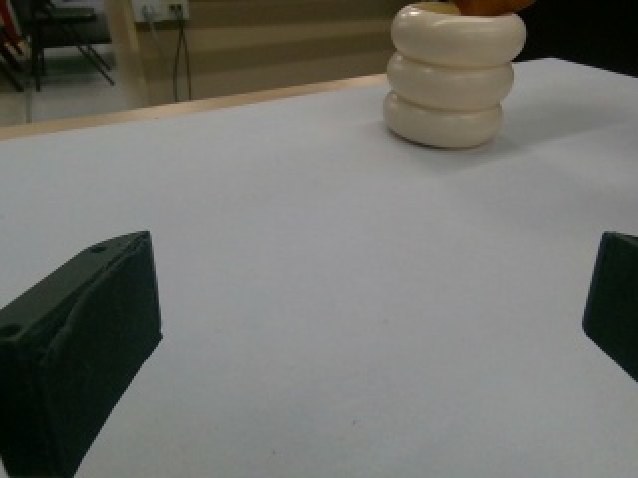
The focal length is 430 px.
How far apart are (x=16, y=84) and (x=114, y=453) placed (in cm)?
346.1

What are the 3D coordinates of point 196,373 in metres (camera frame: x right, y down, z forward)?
(-0.049, 0.053, 0.172)

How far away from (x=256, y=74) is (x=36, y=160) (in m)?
1.415

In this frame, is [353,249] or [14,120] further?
[14,120]

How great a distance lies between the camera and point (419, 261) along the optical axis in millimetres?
235

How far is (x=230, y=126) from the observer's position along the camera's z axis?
0.394 m

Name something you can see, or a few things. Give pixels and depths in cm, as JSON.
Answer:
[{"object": "cup", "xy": [453, 76], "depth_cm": 32.2}]

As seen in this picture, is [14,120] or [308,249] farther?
[14,120]

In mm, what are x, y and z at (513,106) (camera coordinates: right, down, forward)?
(210, -143, 462)

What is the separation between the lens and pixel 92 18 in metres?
2.841

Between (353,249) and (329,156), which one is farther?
(329,156)

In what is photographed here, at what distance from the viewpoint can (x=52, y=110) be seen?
97.03 inches

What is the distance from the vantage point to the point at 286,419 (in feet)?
0.515

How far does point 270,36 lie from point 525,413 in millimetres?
1653

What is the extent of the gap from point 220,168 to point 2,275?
15.2cm

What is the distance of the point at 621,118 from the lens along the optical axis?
435mm

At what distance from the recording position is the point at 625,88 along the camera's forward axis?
1.712 feet

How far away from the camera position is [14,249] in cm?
23.4
